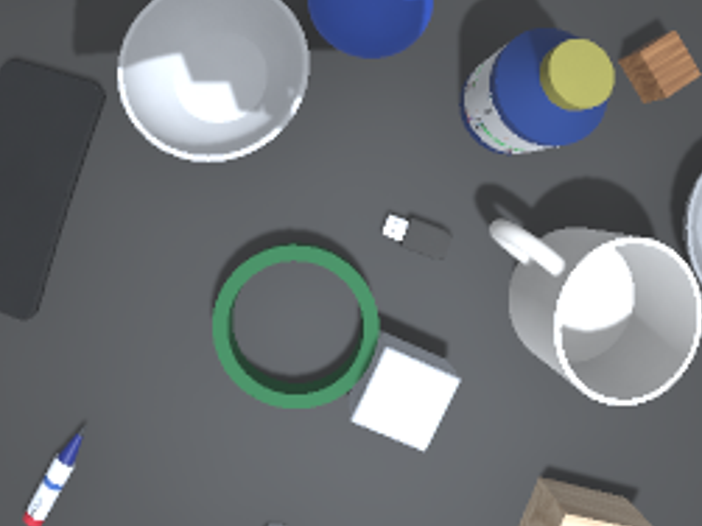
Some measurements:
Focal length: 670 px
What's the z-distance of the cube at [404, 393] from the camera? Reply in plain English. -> That's 35.3 cm.
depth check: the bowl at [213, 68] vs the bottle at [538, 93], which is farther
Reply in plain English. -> The bowl is further away.
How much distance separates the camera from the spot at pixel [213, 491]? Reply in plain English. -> Roughly 40.0 cm from the viewpoint.
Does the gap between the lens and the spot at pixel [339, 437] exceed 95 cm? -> No.
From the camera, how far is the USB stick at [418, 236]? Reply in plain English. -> Maybe 38.1 cm.
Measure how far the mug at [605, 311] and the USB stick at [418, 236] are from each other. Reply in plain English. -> Roughly 12.8 cm.
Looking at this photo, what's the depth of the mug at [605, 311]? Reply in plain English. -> Estimated at 39.6 cm.
